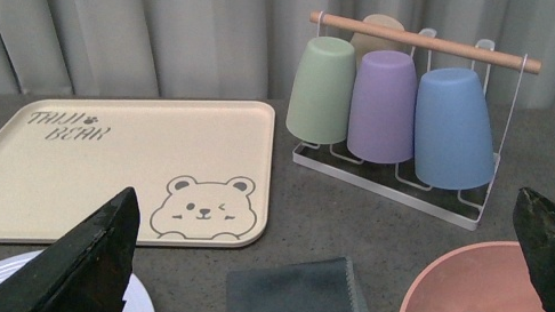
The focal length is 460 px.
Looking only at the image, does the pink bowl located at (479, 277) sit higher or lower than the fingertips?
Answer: The pink bowl located at (479, 277) is lower in the image.
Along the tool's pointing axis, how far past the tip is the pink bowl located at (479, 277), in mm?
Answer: That'd be 152 millimetres.
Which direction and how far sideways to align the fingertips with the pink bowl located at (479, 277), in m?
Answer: For the pink bowl located at (479, 277): 0.141 metres right.
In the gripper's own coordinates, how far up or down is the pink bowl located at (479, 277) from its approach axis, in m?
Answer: The TCP, moving up or down in the tool frame to center on the pink bowl located at (479, 277), needs to go 0.219 metres down.
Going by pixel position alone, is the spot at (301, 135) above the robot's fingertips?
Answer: Yes.
